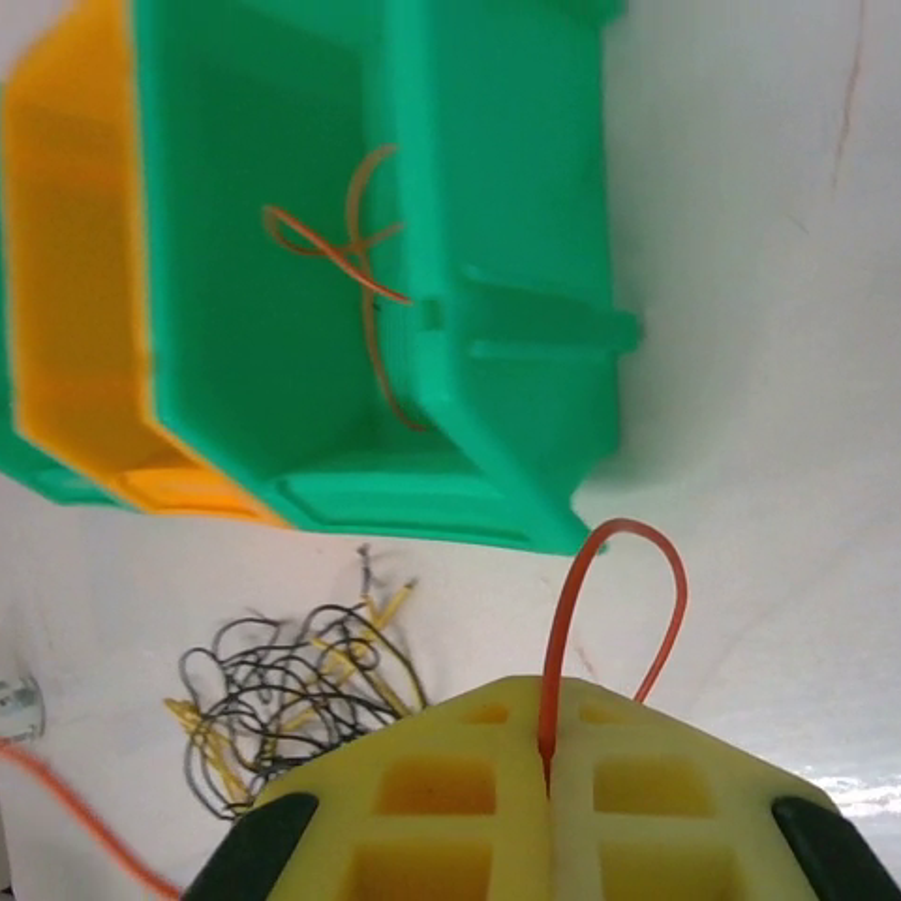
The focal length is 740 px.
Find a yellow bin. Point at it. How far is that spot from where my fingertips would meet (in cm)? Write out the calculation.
Where the fingertips would meet: pixel (545, 714), depth ≈ 9.4 cm
Yellow bin: pixel (70, 98), depth ≈ 28.2 cm
Forward = object depth − fingertip depth = 28.2 − 9.4 = 18.8 cm
Right of the fingertips ≈ -18.1 cm
Down from the fingertips ≈ -17.0 cm
Distance = √(forward² + right² + down²) = √(18.8² + (-18.1)² + (-17.0)²) = 31.1 cm
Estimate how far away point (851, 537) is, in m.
0.17
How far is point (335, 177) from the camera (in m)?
0.25
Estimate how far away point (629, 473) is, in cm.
20.7
